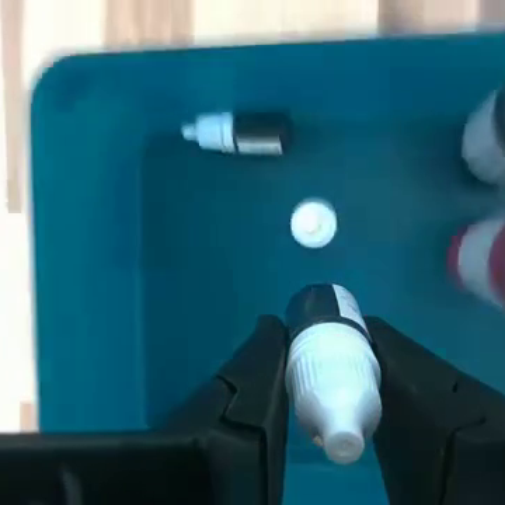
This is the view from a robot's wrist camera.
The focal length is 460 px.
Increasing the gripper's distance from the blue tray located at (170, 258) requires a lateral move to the right.
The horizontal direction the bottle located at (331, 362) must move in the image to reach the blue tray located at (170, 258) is left.
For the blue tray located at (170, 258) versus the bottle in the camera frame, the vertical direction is up.
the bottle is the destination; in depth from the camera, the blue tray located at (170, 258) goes closer
